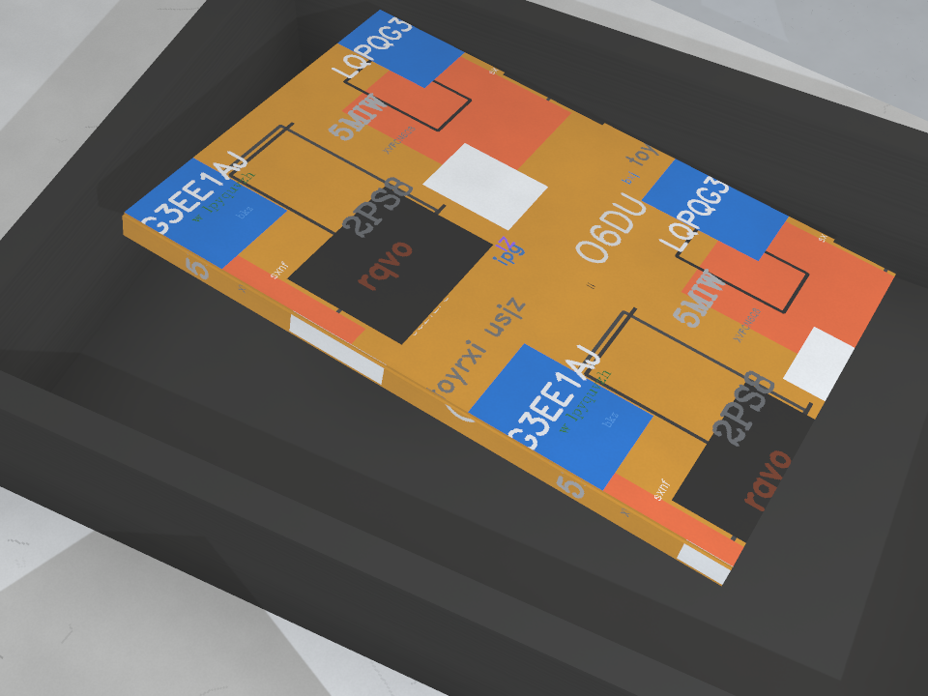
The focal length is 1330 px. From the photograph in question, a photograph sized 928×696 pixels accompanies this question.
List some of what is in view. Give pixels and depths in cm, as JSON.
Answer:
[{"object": "book", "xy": [528, 280], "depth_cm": 47.0}]

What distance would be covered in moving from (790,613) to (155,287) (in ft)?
0.944

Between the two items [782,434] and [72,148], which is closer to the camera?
[782,434]

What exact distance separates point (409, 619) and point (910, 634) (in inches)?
7.36

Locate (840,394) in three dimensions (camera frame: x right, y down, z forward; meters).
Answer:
(0.152, 0.019, 0.537)

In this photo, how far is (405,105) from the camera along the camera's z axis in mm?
522

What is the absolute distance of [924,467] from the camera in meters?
0.519

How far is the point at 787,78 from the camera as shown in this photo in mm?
641

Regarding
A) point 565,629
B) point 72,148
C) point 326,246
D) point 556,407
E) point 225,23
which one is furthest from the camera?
point 72,148

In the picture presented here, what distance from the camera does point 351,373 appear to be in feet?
1.768

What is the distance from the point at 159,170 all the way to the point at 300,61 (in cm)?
11.7

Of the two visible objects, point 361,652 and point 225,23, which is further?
point 225,23

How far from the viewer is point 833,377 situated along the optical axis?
46.3cm

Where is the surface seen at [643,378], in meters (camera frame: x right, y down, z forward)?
(0.060, 0.010, 0.448)

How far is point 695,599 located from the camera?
48.6 centimetres

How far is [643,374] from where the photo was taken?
450mm

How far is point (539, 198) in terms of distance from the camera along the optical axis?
1.636 feet

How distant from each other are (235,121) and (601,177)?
0.179 m
